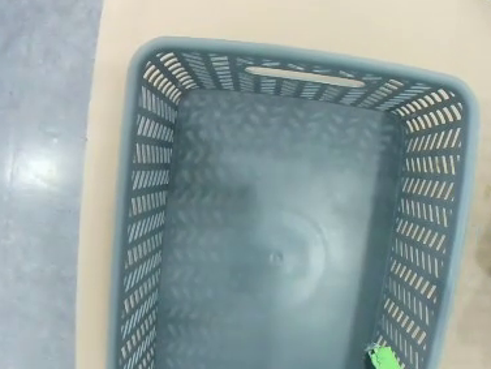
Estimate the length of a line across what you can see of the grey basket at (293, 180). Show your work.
True span ≈ 22.0 cm
Edges: (114, 252), (450, 283)
Apparent span = √((450 − 114)² + (283 − 252)²) = 337 px
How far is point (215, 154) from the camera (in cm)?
39.9
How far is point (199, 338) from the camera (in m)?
0.42
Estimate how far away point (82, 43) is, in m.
1.23
